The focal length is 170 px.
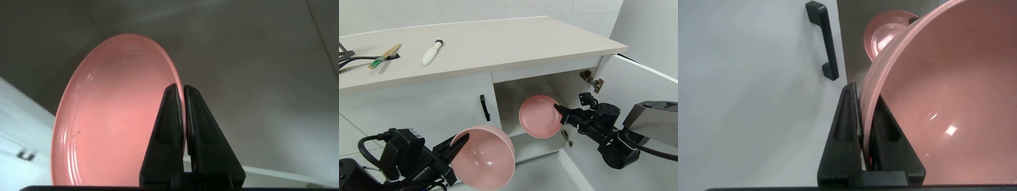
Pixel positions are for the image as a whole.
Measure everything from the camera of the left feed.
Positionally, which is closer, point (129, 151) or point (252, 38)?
point (129, 151)

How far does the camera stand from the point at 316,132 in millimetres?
202

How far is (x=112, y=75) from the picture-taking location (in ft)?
0.619

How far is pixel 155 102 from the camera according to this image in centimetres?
15.6

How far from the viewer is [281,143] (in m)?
0.207

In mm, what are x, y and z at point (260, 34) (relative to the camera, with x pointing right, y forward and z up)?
(196, 367, 128)

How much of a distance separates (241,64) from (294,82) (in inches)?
3.64

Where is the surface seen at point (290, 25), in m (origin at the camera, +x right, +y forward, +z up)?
(0.249, 0.352, 0.141)

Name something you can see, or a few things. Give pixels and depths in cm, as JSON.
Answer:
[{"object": "pink plate", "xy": [114, 111], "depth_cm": 18.4}]

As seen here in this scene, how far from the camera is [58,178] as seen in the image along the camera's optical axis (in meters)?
0.178

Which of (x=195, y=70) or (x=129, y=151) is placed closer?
(x=129, y=151)

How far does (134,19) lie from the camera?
64.5 cm

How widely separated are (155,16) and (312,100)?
21.44 inches

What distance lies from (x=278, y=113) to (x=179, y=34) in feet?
1.128

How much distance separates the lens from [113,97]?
0.187 metres

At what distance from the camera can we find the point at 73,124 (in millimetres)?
201

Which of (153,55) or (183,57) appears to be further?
(183,57)

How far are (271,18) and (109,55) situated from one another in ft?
1.259
